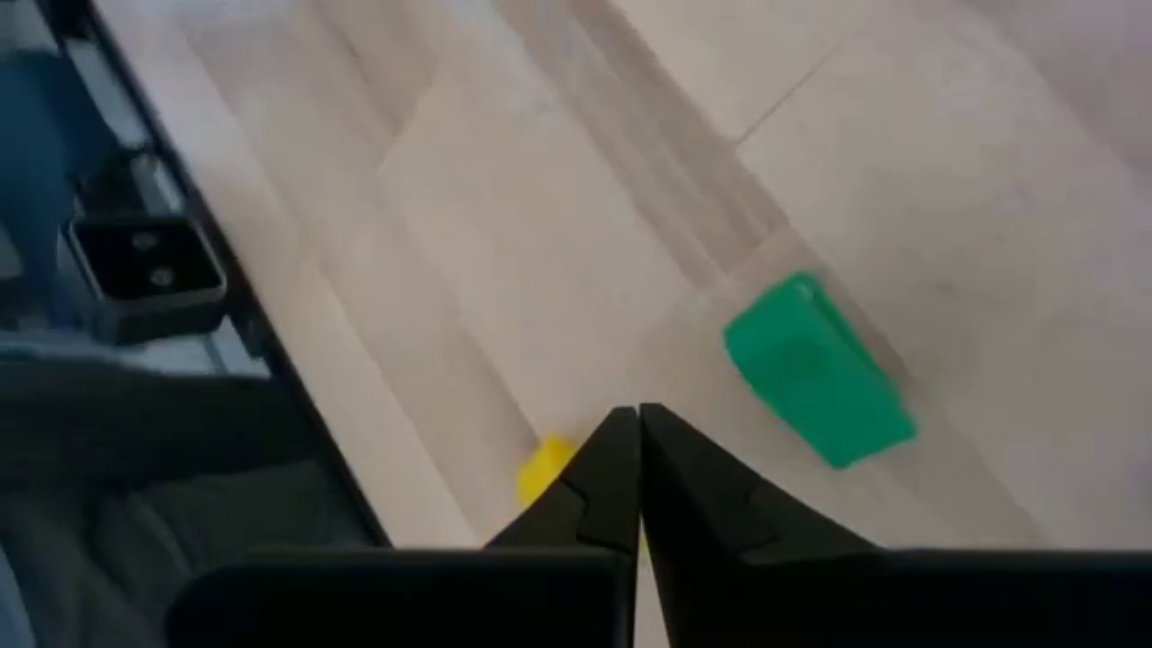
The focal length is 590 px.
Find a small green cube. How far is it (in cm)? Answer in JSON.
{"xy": [819, 368], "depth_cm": 11.1}
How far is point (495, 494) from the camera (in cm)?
19.0
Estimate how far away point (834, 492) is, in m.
0.132
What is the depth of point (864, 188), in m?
0.118
